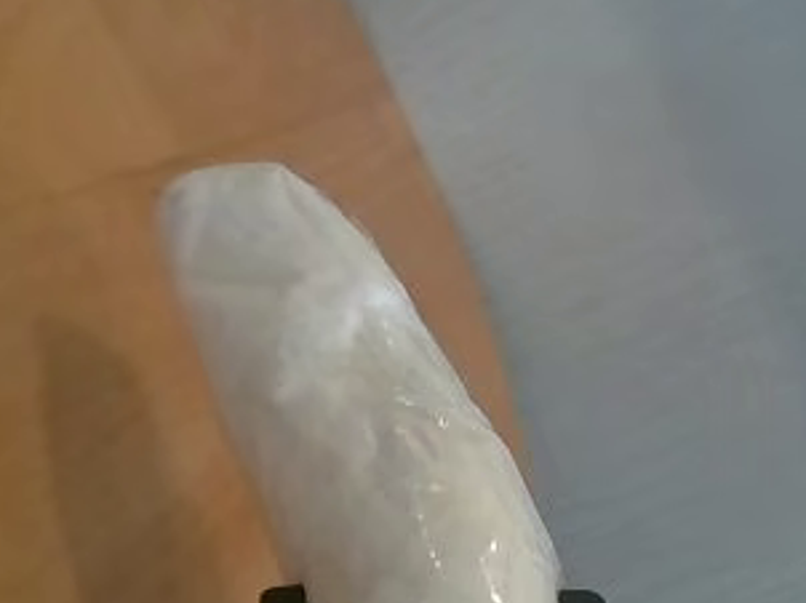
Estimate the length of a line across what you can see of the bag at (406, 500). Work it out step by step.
Physical span: about 4.2 cm
Edge pixels: (278, 546), (517, 461)
Span in the image = sqrt((517 - 278)^2 + (546 - 461)^2) = 254 px
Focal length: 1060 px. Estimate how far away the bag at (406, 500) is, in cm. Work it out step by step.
Distance = focal length * physical span / span in the image = 1060 * 4.2 / 254 = 17.5 cm
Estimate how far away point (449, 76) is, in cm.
52.3
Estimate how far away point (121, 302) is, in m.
0.256
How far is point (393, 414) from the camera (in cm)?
17.2
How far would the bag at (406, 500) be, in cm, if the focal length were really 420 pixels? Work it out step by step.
Distance = focal length * physical span / span in the image = 420 * 4.2 / 254 = 6.9 cm
